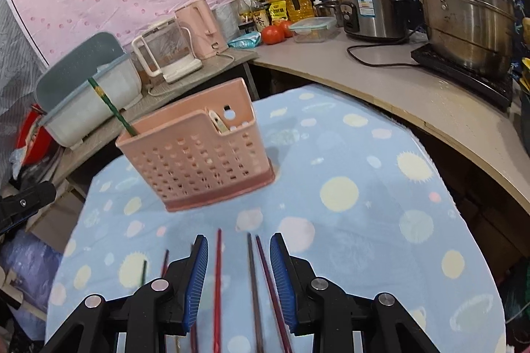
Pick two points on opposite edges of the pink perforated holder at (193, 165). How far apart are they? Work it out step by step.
Actual size: about 16.0 cm
Opposite edges: (176, 102), (213, 202)
Apparent size = sqrt((213 - 176)^2 + (202 - 102)^2) = 107 px
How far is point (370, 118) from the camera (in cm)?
36.3
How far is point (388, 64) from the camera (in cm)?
40.4
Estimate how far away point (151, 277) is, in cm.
29.1
